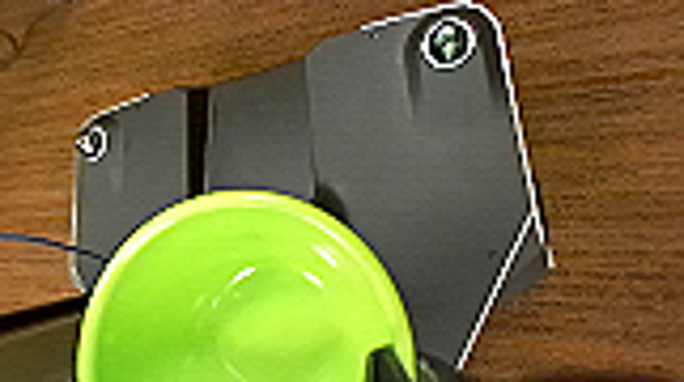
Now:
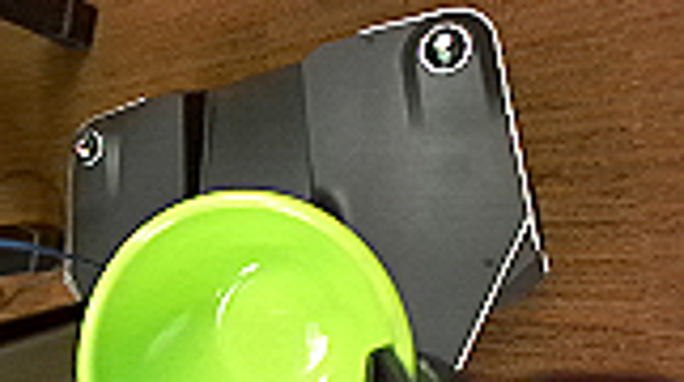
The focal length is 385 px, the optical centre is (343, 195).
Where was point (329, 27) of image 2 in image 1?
[330, 22]
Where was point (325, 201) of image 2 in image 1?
[327, 198]
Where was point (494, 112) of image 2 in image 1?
[498, 107]
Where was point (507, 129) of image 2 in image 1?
[511, 125]
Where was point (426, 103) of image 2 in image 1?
[430, 99]
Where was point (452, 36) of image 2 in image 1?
[456, 31]
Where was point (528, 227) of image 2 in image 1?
[533, 220]
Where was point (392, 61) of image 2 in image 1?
[396, 57]
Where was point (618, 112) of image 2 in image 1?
[622, 107]
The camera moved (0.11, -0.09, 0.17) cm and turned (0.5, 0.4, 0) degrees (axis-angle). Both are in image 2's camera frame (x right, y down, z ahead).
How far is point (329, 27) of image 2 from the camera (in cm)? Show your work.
Match in image 1: (330, 22)
Lens distortion: small
With the camera's turn undone = (330, 22) rotated by (-0.5, -0.4, 0) degrees = (327, 26)
Parallax in x = 327 - 329 = -2 px, too small to triangulate
Estimated depth ~ 60.1 cm
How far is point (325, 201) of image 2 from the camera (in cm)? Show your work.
Match in image 1: (327, 198)
Lens distortion: small
With the camera's turn undone = (327, 198) rotated by (-0.5, -0.4, 0) degrees = (324, 201)
Parallax in x = 324 - 325 = -1 px, too small to triangulate
Estimated depth ~ 45.1 cm
